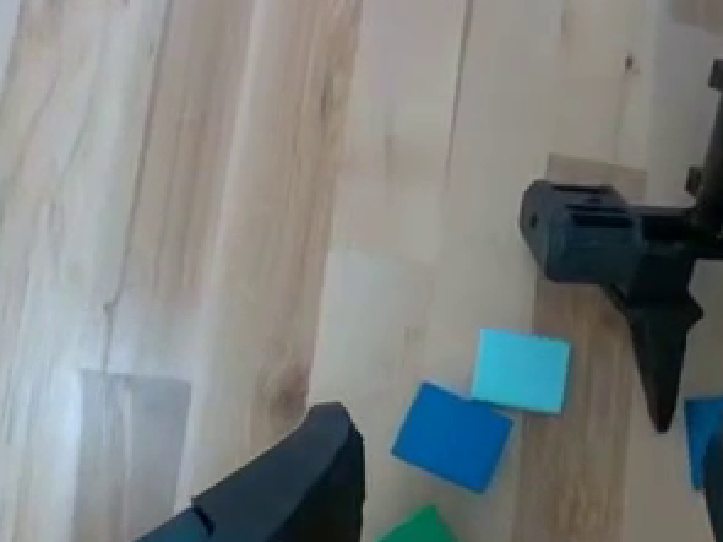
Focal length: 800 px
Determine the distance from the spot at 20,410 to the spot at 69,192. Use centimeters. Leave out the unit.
8.4
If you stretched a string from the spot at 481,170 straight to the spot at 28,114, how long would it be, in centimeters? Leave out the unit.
18.0
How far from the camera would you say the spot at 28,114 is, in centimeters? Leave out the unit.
32.5
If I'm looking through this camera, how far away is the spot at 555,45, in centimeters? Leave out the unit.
35.0
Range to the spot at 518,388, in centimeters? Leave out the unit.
30.1
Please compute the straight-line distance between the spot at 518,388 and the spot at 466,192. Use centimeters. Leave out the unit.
8.6
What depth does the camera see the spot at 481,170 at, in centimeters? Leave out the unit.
33.6
